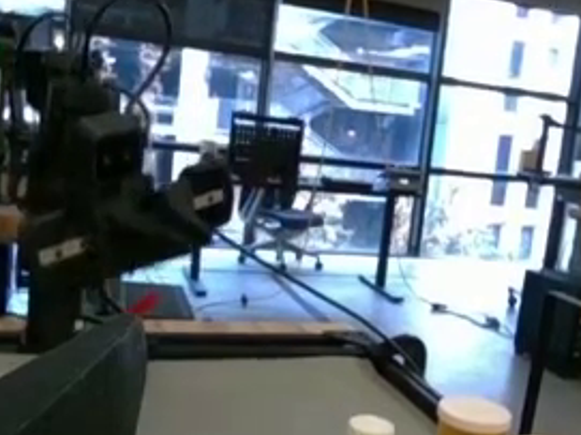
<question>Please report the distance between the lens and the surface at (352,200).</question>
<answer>Roughly 152.2 in.</answer>
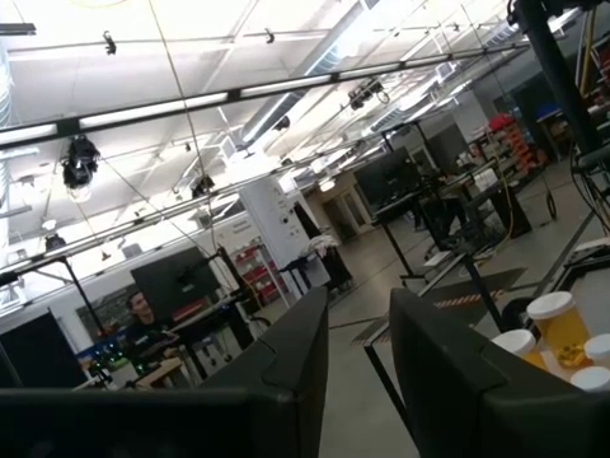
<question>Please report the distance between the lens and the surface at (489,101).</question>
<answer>Roughly 194.2 in.</answer>
